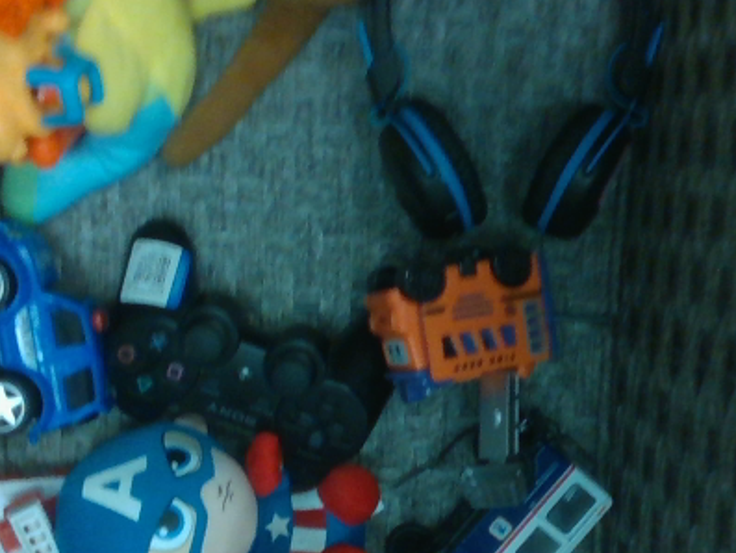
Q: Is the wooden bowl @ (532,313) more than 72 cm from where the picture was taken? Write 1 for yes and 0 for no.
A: I don't see any wooden bowl in this image.
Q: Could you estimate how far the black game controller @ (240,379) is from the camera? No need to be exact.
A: 58 cm or so.
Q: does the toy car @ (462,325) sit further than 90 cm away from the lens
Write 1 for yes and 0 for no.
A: 0
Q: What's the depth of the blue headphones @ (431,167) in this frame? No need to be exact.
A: 54 cm.
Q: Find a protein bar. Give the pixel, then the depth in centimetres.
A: I don't see a protein bar.
